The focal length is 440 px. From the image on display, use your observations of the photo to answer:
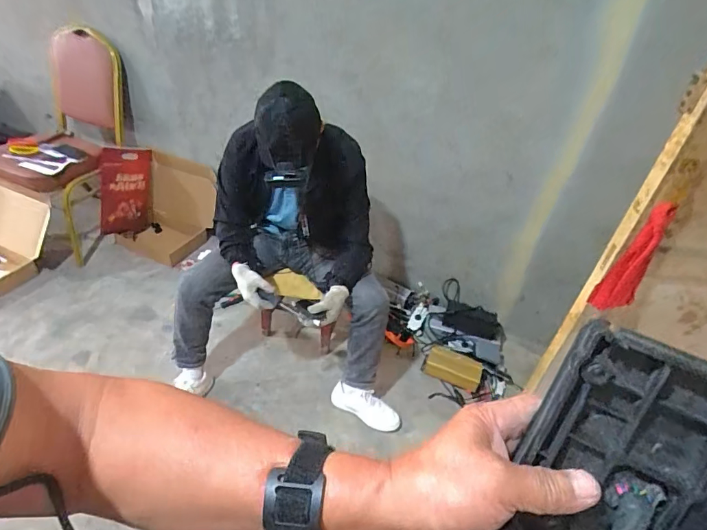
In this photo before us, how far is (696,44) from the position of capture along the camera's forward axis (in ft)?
4.14

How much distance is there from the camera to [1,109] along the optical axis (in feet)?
7.16

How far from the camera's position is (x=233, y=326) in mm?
1778

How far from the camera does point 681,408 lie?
0.25 meters

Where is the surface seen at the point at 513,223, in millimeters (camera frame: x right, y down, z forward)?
(600, -156, 1640)

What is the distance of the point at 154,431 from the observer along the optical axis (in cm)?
28.5

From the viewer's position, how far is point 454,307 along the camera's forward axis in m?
1.80

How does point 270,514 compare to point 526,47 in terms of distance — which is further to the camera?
point 526,47

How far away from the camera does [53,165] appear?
5.785ft

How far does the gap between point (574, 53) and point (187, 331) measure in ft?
4.68

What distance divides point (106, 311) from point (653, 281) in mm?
2043

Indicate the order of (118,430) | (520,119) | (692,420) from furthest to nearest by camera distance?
(520,119)
(118,430)
(692,420)

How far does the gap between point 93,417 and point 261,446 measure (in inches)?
4.29

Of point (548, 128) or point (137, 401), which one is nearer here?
point (137, 401)

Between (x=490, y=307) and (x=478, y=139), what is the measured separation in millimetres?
681

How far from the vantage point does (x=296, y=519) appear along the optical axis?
0.856ft

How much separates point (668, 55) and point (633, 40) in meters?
0.12

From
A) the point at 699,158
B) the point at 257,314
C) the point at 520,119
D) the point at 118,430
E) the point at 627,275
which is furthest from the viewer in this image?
the point at 257,314

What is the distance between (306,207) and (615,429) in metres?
1.18

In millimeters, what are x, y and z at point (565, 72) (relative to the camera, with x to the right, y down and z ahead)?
(644, -585, 1327)

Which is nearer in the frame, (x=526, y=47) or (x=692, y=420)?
(x=692, y=420)

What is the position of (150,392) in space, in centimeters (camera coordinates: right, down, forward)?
(-14.1, 8.8, 30.3)

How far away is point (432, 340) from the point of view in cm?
181.3
